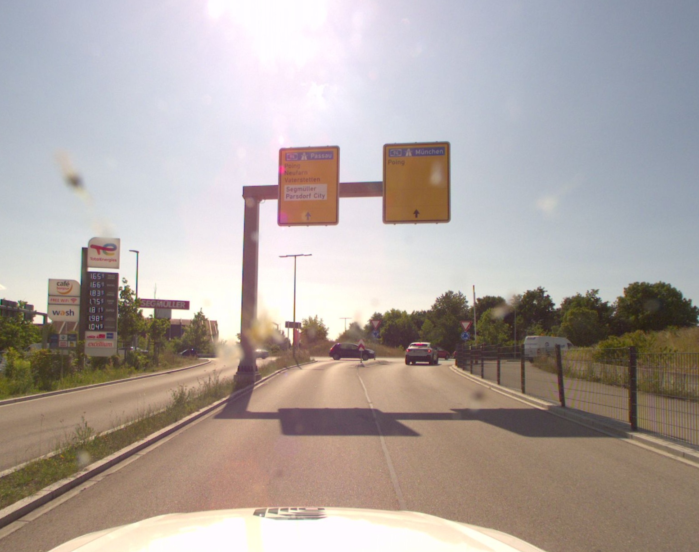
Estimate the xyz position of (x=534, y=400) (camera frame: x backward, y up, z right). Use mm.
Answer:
(-11163, -3049, 4399)

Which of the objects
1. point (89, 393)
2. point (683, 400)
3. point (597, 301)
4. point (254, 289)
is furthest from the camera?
point (597, 301)

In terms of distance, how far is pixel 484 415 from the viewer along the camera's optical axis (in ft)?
29.7

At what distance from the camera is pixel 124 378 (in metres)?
15.6

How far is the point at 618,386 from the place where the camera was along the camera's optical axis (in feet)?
54.6

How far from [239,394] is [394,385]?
553 centimetres

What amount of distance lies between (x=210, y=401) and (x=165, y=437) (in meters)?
3.46

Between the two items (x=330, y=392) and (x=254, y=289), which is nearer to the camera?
(x=330, y=392)

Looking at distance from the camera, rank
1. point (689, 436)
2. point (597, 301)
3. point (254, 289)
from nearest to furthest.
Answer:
point (689, 436) → point (254, 289) → point (597, 301)

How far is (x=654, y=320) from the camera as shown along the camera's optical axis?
77908mm

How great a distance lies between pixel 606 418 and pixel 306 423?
550cm

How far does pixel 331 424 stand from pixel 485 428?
2.67 metres

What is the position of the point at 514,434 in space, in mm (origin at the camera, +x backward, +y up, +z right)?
(-7230, -2550, 2597)

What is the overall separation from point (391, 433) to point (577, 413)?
424 cm

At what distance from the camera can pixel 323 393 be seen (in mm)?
12593

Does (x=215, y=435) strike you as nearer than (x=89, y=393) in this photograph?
Yes

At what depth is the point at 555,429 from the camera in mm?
7801

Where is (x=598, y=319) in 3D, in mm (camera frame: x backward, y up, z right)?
(-73069, -7096, 37084)

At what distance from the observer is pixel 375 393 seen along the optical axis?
12.7 meters

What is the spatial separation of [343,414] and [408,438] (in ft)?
8.40

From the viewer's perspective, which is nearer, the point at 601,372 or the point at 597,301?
the point at 601,372

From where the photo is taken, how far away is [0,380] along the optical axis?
395 inches

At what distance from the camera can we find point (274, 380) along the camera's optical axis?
16.9 m
